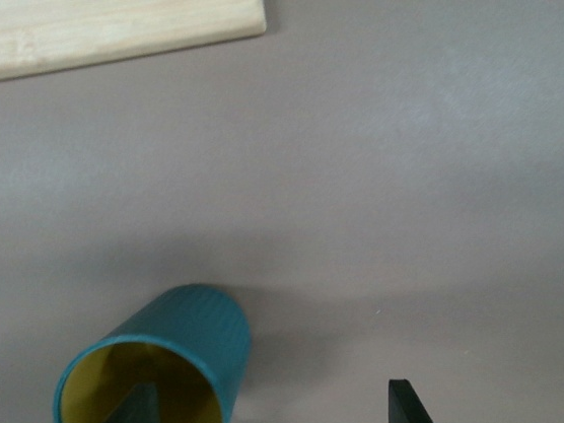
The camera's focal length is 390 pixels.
the on-screen vertical direction for getting the teal cup to the wooden cutting board at (23, 38) is up
Left/right direction to push the teal cup to the wooden cutting board at (23, 38): left.
